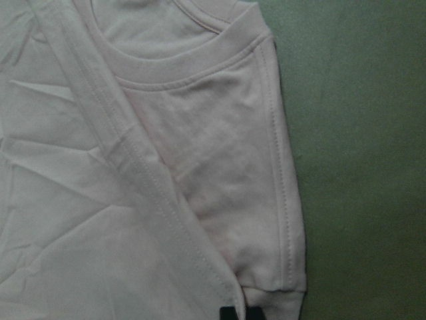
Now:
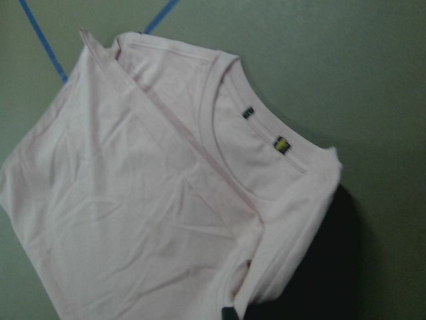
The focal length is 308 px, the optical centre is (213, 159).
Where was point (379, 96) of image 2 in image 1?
out of view
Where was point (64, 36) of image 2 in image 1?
out of view
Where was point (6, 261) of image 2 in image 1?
out of view
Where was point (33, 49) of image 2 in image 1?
out of view
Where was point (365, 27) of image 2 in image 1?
out of view
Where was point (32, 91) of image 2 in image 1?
out of view
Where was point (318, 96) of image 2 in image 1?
out of view
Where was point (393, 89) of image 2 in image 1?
out of view
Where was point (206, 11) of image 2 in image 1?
out of view
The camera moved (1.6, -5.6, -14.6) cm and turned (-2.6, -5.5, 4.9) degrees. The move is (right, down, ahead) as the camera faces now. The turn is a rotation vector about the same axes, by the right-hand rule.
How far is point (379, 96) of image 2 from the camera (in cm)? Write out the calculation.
Same point in image 1: out of view, so can't triangulate
Depth ≈ 26.2 cm
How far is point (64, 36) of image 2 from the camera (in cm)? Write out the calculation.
Same point in image 1: out of view, so can't triangulate
Depth ≈ 43.6 cm
